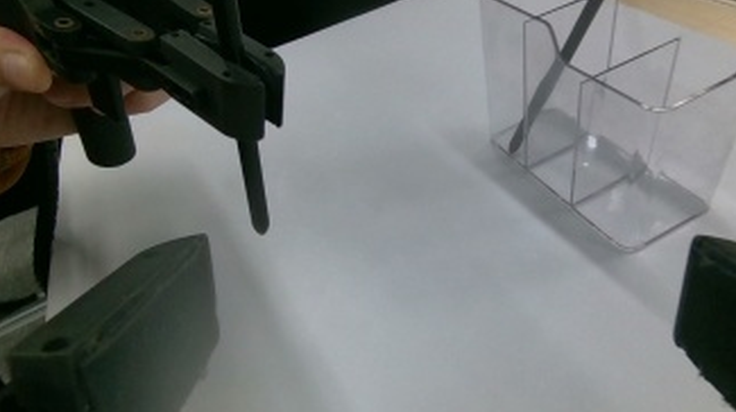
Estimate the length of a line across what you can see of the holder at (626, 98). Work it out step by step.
Real size ≈ 13.4 cm
Opposite edges: (484, 34), (730, 149)
Apparent size = √((730 - 484)² + (149 - 34)²) = 272 px
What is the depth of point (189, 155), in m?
0.388
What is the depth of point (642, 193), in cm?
22.1
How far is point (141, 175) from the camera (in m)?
0.381
